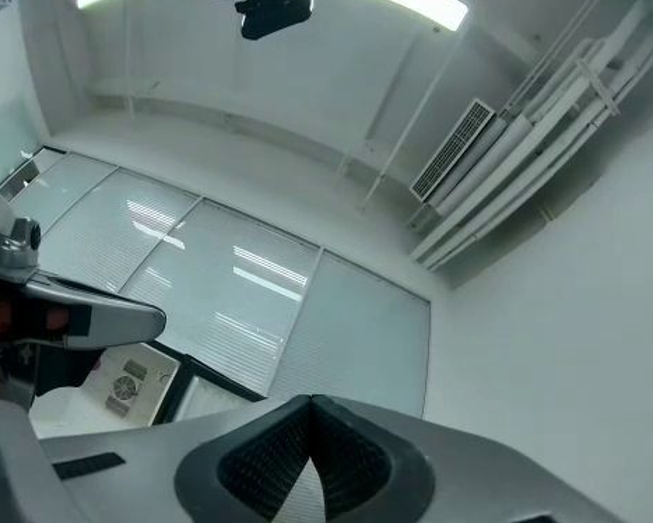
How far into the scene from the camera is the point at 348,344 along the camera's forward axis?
1.297m

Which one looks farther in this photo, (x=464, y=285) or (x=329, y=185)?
(x=329, y=185)

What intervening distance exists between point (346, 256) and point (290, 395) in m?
1.091

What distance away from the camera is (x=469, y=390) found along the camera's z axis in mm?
1128

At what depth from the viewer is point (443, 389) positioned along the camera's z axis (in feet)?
4.252

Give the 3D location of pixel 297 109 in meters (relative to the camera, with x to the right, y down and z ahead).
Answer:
(-0.262, -1.478, 1.853)

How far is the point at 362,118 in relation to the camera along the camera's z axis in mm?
1795

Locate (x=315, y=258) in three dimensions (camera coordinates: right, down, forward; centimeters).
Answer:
(-8.4, -2.8, 160.2)

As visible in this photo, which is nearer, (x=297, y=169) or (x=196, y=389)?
(x=196, y=389)

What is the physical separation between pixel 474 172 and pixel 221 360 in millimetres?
2026

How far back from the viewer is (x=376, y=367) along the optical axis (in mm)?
1267

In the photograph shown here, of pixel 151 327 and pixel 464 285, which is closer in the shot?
pixel 151 327

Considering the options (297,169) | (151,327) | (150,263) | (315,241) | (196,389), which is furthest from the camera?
(297,169)

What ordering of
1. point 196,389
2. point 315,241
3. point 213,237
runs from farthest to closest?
point 315,241, point 213,237, point 196,389

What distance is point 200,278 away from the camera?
1207 millimetres

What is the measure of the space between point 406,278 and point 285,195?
1293 millimetres

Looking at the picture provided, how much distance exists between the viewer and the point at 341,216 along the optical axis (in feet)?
6.408

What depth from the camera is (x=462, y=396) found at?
1145 mm

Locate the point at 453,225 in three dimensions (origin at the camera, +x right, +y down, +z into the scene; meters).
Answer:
(1.007, -0.301, 1.569)

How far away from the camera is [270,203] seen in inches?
69.12

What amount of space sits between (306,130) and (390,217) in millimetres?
1219

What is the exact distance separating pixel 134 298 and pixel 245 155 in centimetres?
171.3

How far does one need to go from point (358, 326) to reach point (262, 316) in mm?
650
